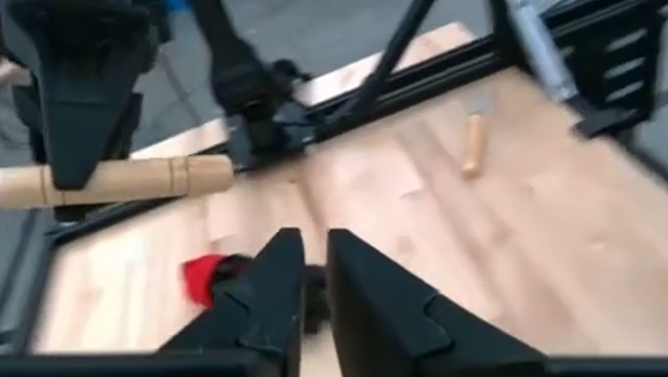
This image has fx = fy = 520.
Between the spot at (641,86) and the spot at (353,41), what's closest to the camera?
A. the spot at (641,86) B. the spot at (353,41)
A
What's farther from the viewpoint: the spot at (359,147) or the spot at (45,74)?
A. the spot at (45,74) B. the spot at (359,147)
B
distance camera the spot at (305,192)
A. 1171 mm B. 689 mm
B
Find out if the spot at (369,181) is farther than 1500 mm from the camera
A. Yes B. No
B
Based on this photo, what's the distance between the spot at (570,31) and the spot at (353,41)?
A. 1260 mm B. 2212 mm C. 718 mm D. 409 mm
B
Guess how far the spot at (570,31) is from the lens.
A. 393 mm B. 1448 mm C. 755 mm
C
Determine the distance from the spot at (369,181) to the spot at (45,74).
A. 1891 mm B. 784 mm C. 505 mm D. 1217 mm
C
